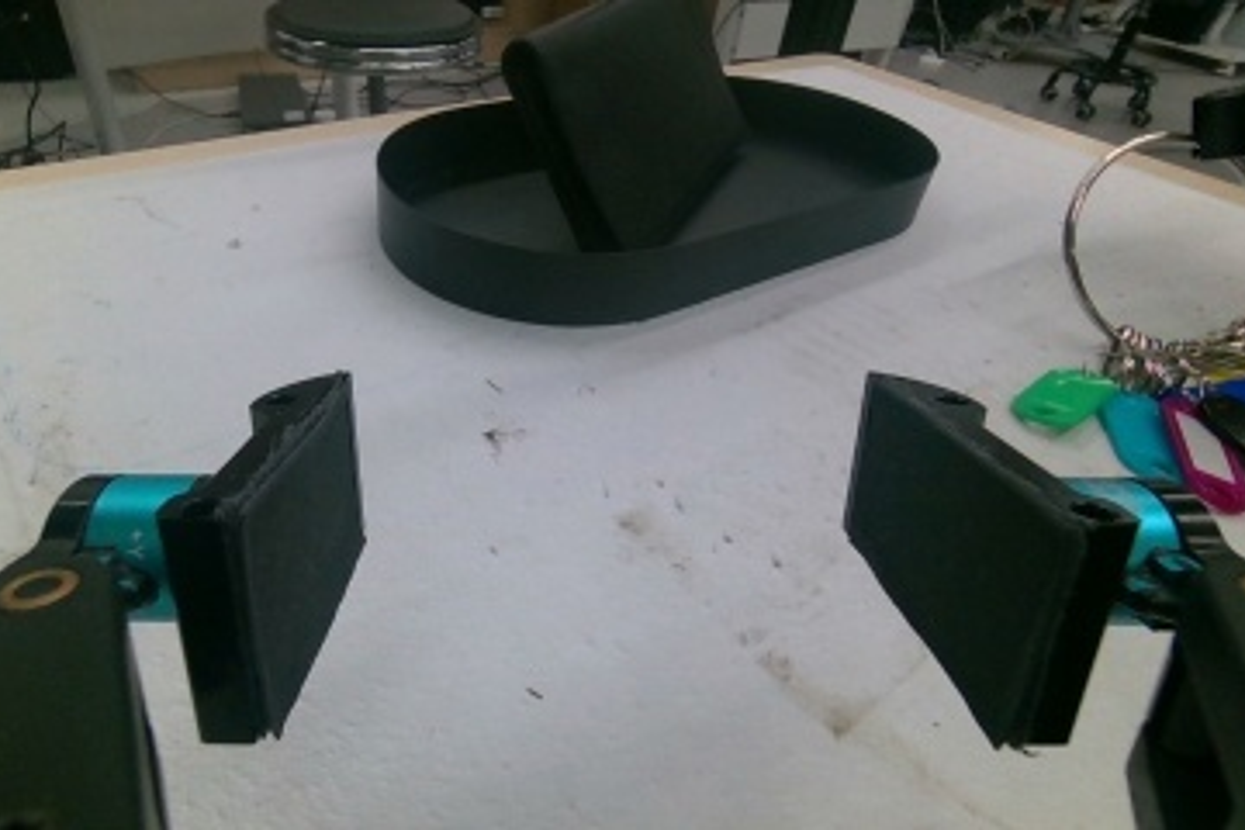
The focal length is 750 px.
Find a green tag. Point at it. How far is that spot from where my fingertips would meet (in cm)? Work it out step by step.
Where the fingertips would meet: pixel (603, 464), depth ≈ 11.4 cm
Green tag: pixel (1066, 395), depth ≈ 26.1 cm
Ahead = object depth - fingertip depth = 26.1 - 11.4 = 14.7 cm
Right of the fingertips ≈ 17.5 cm
Down from the fingertips ≈ -1.4 cm
Distance = √(ahead² + right² + down²) = √(14.7² + 17.5² + (-1.4)²) = 22.9 cm
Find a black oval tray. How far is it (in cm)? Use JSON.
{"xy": [492, 261], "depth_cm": 26.5}
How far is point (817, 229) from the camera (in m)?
0.32
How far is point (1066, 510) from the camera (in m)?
0.07
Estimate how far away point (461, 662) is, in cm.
17.0
